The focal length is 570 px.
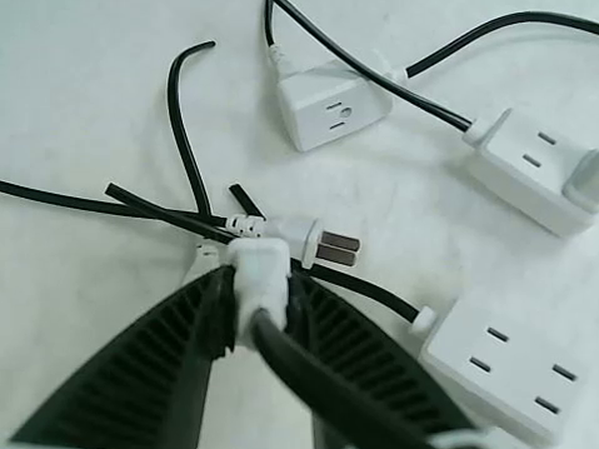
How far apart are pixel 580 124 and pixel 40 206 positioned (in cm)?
24.4

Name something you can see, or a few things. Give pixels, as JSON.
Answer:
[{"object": "plug", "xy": [260, 268]}]

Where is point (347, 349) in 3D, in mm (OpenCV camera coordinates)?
(9, 23, 106)

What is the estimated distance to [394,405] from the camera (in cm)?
9.2

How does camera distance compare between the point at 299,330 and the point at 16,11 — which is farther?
the point at 16,11

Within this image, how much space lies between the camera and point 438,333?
197 millimetres

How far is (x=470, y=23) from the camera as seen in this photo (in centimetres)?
27.9

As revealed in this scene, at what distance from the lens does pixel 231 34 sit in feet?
0.980

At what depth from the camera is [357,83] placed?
0.777ft

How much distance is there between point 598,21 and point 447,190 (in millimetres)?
114

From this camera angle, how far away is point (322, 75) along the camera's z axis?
240 mm

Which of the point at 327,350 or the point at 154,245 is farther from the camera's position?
the point at 154,245

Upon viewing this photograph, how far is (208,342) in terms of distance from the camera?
4.60 inches

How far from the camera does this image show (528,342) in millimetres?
191

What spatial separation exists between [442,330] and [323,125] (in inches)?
3.92

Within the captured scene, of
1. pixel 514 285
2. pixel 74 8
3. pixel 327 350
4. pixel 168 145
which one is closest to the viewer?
pixel 327 350

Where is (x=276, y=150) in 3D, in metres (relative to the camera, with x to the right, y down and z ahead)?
(-0.010, -0.034, 0.261)

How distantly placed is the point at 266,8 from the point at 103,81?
96mm
